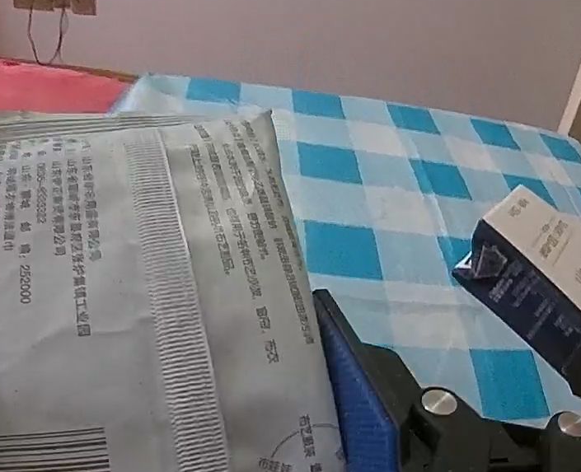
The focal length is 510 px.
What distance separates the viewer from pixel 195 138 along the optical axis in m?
0.13

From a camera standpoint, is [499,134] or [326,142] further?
[499,134]

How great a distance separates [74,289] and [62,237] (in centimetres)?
1.4

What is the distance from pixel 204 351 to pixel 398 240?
0.31m

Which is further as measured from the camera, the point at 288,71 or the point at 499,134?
the point at 288,71

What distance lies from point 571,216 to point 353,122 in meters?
0.26

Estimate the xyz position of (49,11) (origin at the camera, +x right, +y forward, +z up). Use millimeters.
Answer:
(-832, 1518, 800)

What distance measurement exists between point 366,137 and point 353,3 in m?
1.10

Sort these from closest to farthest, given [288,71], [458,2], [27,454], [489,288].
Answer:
1. [27,454]
2. [489,288]
3. [458,2]
4. [288,71]

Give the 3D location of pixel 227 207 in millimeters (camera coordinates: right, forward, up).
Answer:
(-15, 121, 7)

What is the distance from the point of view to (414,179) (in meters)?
0.46

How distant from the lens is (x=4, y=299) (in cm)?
9.3

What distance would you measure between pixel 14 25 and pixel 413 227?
1.77m

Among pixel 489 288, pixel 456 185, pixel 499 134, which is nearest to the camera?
pixel 489 288

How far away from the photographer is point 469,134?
0.56 meters

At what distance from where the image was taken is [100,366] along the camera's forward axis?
0.09 meters

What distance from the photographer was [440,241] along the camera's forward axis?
15.85 inches

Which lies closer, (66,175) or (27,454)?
(27,454)

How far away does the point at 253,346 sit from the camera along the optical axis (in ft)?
0.34

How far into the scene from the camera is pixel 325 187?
0.43 m

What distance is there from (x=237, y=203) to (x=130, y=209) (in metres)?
0.03

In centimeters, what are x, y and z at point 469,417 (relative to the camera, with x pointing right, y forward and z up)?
(3.2, 8.0, -3.1)

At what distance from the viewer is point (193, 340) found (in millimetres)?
100
